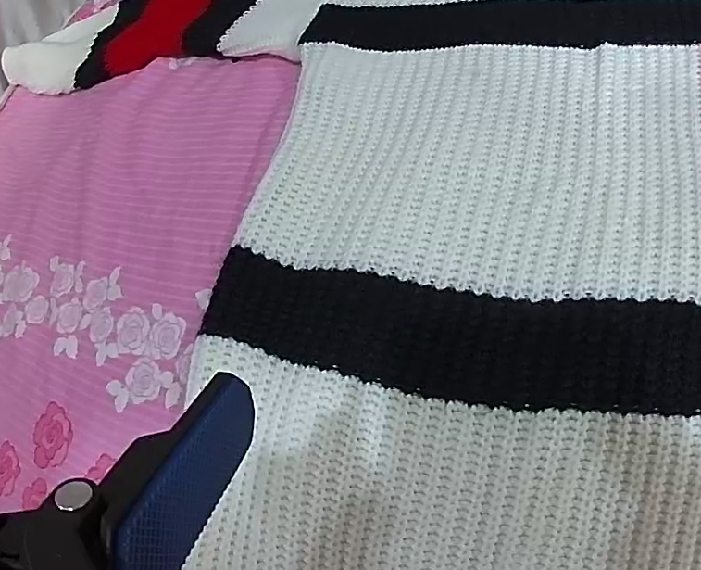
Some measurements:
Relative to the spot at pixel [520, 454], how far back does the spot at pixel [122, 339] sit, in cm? 11.1
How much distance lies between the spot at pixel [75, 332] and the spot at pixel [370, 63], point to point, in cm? 24.2
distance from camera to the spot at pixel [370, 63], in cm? 31.4
